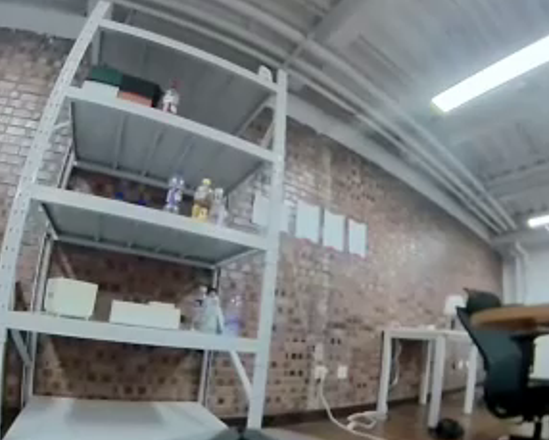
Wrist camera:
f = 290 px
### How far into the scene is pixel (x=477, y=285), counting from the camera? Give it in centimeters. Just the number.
374.1

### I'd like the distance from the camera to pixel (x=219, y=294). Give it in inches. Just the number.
65.4

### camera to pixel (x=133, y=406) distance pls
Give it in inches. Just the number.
43.6

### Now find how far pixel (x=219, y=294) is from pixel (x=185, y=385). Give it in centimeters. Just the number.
57.1

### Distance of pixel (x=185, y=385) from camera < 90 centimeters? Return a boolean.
false

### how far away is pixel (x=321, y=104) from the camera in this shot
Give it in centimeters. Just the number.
261.8

